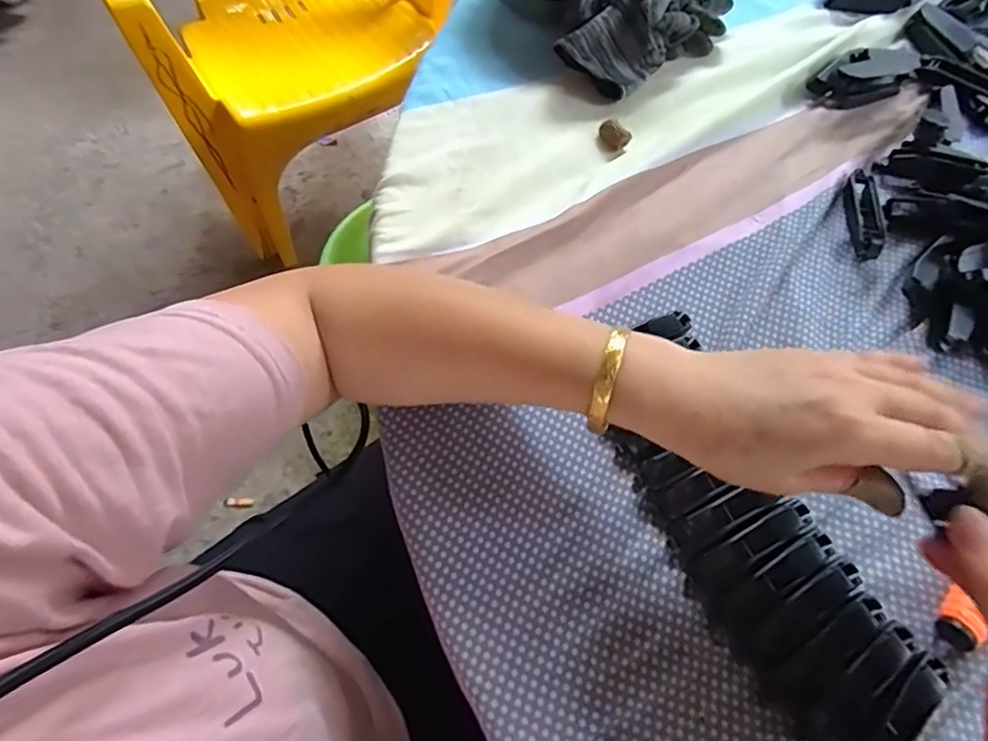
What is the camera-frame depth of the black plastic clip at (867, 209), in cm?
43.3
